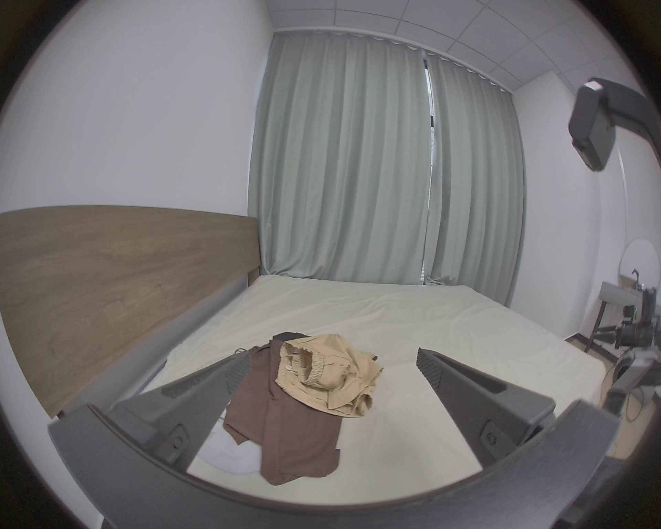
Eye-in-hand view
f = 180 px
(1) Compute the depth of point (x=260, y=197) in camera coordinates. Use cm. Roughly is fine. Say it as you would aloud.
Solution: One hundred twenty-nine centimetres.
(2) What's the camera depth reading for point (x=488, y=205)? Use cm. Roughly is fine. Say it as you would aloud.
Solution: One hundred thirty-seven centimetres.
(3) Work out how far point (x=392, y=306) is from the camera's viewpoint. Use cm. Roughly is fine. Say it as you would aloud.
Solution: One hundred three centimetres.
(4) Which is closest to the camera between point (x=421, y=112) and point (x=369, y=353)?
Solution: Point (x=369, y=353).
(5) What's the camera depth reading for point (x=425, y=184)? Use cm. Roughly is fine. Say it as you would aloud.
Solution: One hundred thirty-four centimetres.
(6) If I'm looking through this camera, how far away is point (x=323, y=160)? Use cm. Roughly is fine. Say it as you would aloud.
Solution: One hundred twenty-nine centimetres.
